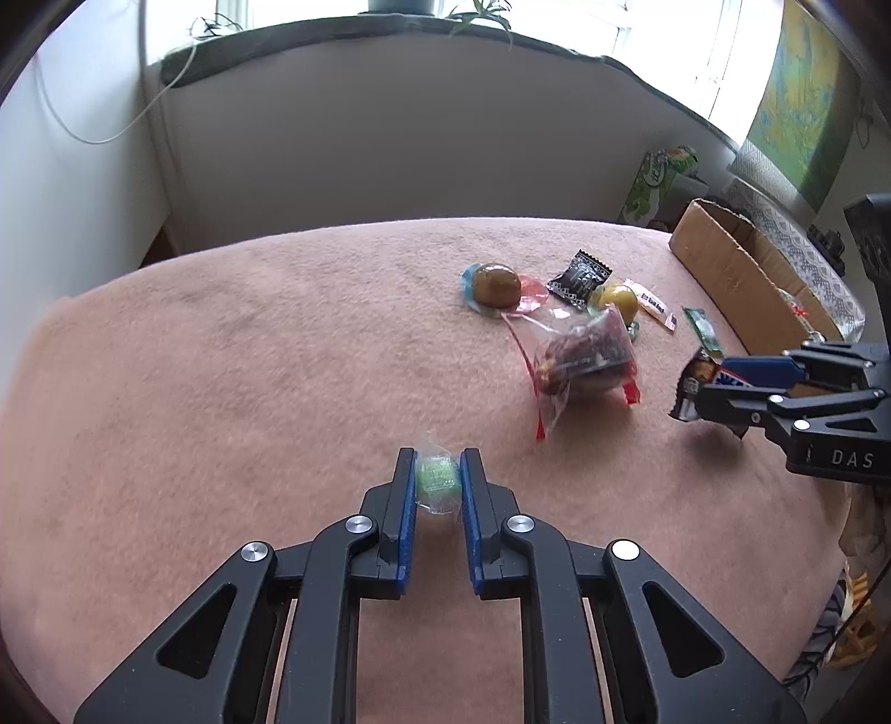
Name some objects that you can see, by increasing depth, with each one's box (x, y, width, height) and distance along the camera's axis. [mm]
clear plastic snack package: [502, 304, 138, 136], 137 mm
brown round candy: [471, 263, 50, 46], 180 mm
yellow round candy: [589, 283, 50, 43], 189 mm
green candy wrapper: [683, 307, 42, 57], 204 mm
black candy packet: [547, 250, 66, 60], 206 mm

